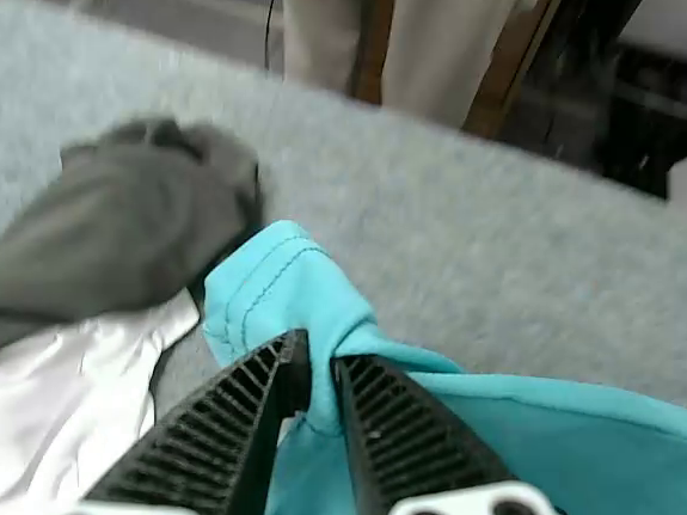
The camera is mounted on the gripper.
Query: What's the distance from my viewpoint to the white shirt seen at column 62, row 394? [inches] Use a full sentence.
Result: The range from the camera to the white shirt seen at column 62, row 394 is 13.2 inches.
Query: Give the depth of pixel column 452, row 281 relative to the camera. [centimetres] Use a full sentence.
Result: The estimated depth of pixel column 452, row 281 from the camera is 40.7 centimetres.
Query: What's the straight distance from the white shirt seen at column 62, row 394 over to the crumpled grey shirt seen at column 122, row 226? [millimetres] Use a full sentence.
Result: A straight line from the white shirt seen at column 62, row 394 to the crumpled grey shirt seen at column 122, row 226 would be 111 millimetres long.
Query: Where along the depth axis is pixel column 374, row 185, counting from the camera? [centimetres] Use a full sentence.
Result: The depth of pixel column 374, row 185 is 45.1 centimetres.
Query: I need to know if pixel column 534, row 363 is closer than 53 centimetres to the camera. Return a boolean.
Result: true
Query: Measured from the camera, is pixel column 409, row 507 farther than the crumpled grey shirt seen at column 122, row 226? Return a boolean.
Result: false
